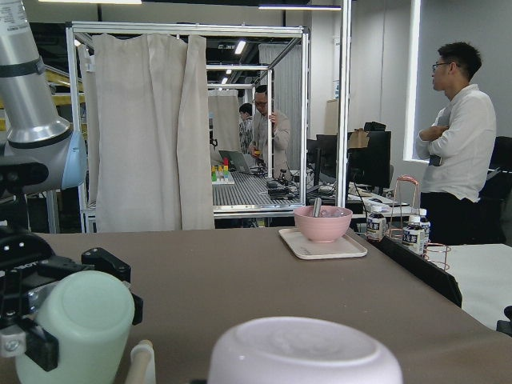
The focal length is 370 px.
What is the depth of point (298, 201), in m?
2.142
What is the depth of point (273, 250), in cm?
116.2
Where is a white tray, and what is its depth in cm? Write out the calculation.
Pixel: (346, 247)
Opposite edges: (286, 241), (366, 253)
Size in the image = √((366 - 286)² + (253 - 241)²) = 81 px
Physical size ≈ 26.0 cm
Depth = focal length × physical size / size in the image = 370 × 26.0 / 81 = 118.8 cm
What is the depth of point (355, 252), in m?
1.128
